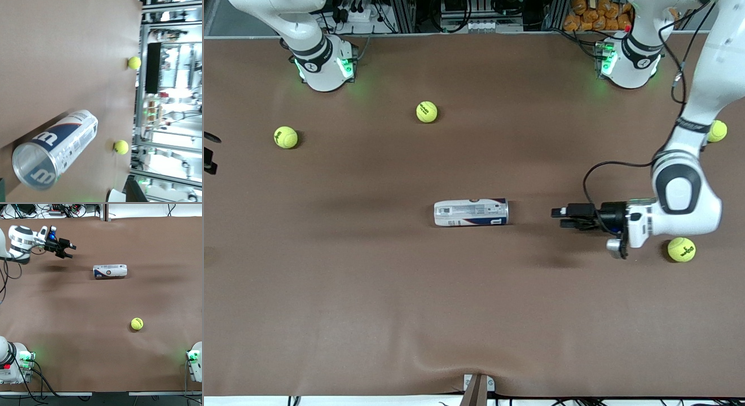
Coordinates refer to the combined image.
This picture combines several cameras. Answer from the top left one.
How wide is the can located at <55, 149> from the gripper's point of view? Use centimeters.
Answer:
6.9 cm
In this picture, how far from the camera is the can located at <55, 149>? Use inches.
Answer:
11.8 in
